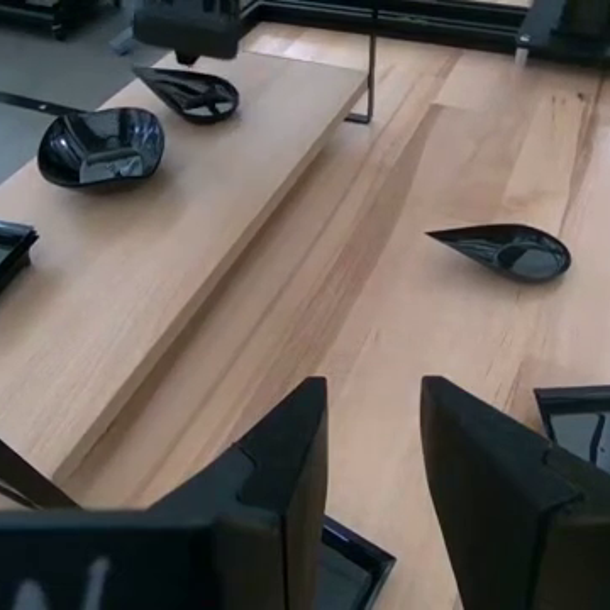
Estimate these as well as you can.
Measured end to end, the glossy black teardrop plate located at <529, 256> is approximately 3.2 inches.
